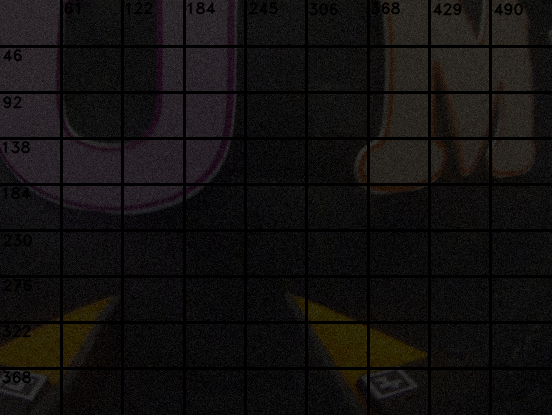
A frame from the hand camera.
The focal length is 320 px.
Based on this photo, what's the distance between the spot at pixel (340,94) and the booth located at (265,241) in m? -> 0.176
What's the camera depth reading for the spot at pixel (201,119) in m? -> 0.269
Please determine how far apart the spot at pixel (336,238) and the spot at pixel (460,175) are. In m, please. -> 0.167
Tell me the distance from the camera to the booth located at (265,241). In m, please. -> 0.325
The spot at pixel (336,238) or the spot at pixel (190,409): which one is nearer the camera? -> spot at pixel (336,238)
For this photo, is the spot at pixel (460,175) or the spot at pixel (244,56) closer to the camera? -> spot at pixel (244,56)
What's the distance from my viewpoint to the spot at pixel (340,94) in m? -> 0.273
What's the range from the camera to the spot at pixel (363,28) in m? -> 0.250
